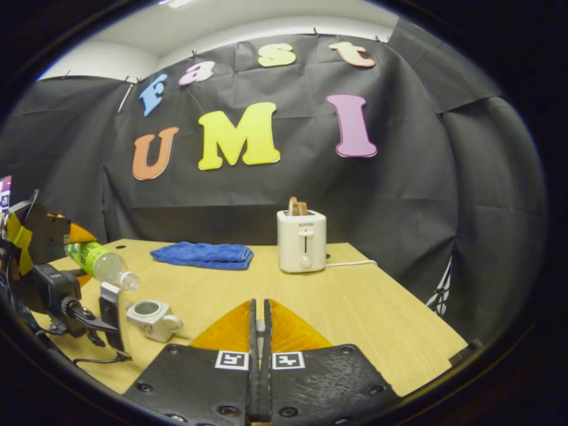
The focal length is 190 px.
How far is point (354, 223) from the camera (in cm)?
66.1
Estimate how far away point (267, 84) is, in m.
0.663
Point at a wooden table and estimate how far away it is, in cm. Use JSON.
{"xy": [356, 313], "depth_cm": 26.9}
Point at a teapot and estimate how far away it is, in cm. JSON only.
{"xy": [152, 316], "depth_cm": 19.3}
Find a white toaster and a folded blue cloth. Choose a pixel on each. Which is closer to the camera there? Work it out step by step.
White toaster: pixel (301, 239), depth ~ 46.5 cm
Folded blue cloth: pixel (202, 254), depth ~ 59.6 cm
Compare the depths: 46.5 < 59.6
Closer to the camera: white toaster
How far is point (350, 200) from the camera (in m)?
0.642
